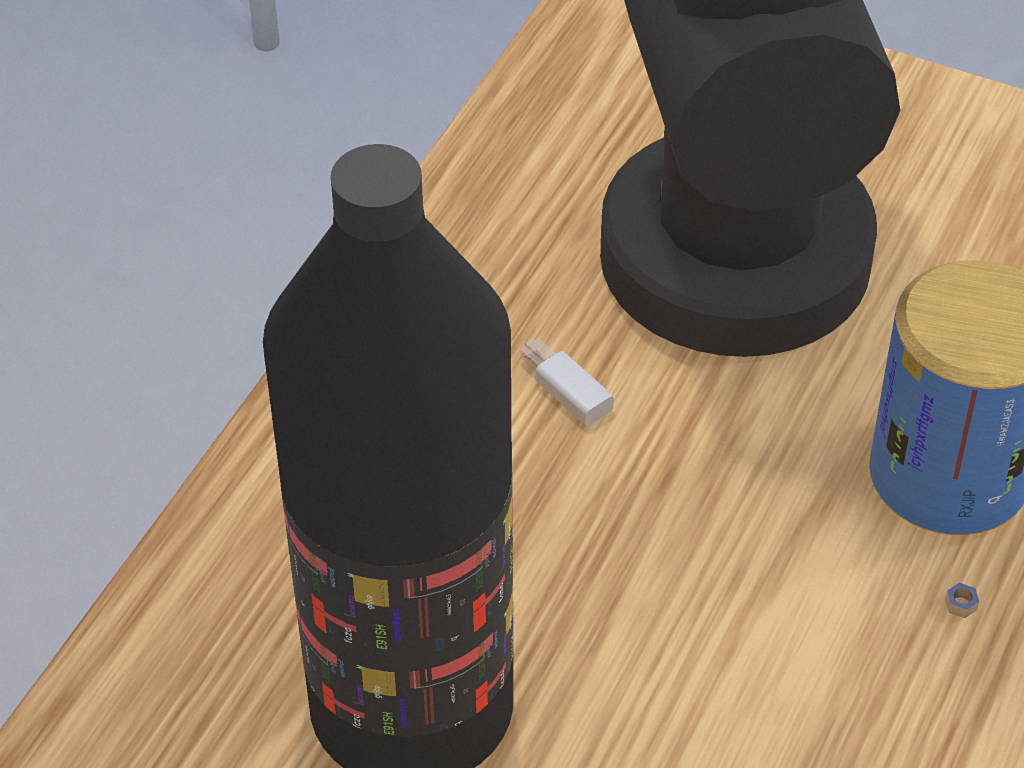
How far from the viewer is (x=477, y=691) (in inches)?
36.81

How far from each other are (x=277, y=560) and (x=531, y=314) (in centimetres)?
19.0

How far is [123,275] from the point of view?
90.70 inches

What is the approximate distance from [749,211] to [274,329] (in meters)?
0.34

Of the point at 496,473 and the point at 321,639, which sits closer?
the point at 496,473

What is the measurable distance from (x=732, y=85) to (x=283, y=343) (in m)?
0.29

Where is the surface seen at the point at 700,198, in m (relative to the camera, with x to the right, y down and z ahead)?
(0.089, -0.087, 1.092)

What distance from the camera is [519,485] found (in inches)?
42.33

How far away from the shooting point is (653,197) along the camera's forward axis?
115.0cm

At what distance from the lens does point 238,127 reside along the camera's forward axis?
2.44 metres

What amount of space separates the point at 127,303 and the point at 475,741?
1.39m

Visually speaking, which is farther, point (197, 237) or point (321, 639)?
point (197, 237)

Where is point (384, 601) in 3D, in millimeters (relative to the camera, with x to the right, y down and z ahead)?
(-48, 81, 869)

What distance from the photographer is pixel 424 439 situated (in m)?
0.80

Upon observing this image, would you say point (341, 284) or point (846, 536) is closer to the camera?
point (341, 284)

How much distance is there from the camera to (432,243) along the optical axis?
78.4cm

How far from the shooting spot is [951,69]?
1.26m
